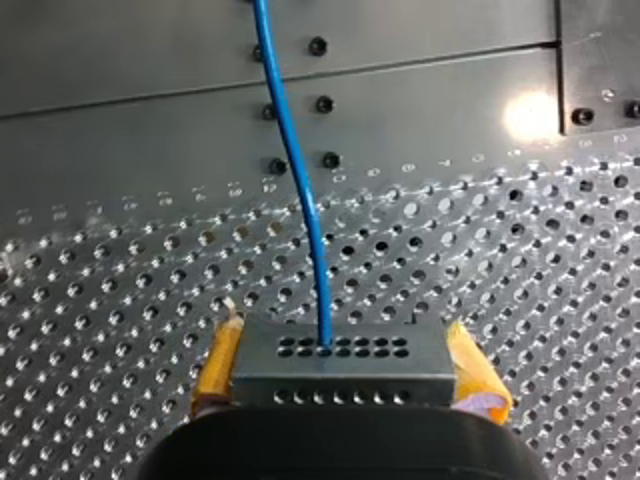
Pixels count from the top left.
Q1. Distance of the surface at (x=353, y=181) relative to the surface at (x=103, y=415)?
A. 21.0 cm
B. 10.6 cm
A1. A. 21.0 cm

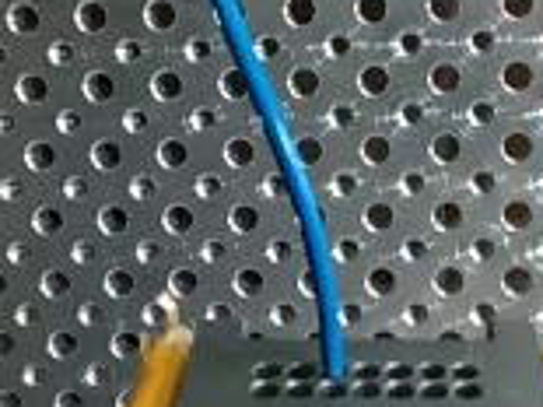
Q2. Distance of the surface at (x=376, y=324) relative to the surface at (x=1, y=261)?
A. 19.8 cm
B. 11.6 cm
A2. B. 11.6 cm

